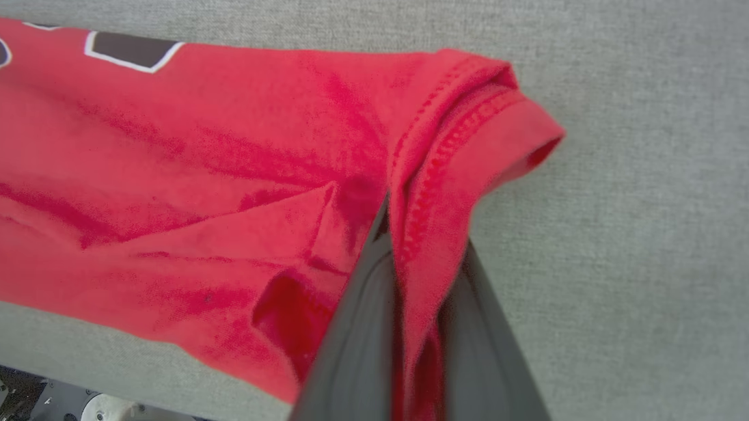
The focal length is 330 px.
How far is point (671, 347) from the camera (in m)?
0.13
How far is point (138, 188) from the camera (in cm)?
13.9
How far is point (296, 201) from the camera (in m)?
0.13
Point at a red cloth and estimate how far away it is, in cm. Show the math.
Position in the image: (188, 173)
Edges: (248, 381), (272, 50)
Size in pixels = sqrt((272 - 248)**2 + (381 - 50)**2) = 332 px
True size ~ 14.1 cm
Depth = focal length * true size / size in pixels = 330 * 14.1 / 332 = 14.0 cm
